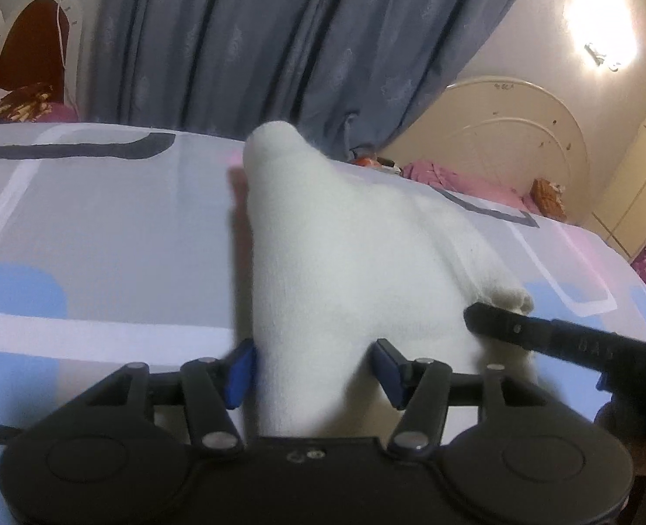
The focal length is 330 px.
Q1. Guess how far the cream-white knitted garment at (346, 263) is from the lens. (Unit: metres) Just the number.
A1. 0.162

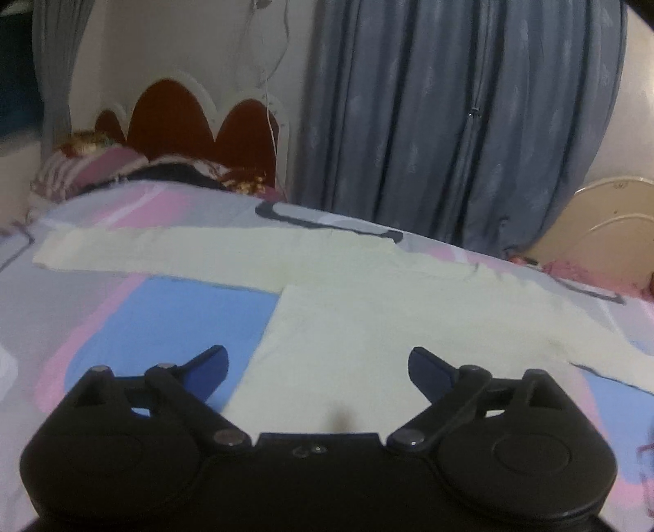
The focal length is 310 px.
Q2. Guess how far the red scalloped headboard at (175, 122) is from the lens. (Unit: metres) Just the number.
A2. 1.304

